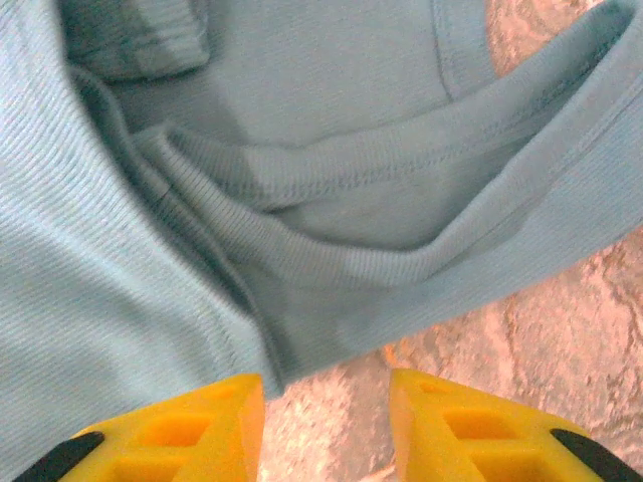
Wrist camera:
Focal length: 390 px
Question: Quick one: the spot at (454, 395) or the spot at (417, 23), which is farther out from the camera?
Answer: the spot at (417, 23)

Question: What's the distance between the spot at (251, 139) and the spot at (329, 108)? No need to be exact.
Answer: 1 inch

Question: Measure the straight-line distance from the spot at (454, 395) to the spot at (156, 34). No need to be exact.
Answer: 5 inches

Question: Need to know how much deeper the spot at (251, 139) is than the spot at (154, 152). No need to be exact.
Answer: 1 inch

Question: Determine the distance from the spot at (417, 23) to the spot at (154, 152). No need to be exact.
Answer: 4 inches

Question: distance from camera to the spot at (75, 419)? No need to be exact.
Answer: 5 inches

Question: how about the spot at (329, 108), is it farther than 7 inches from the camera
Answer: nope

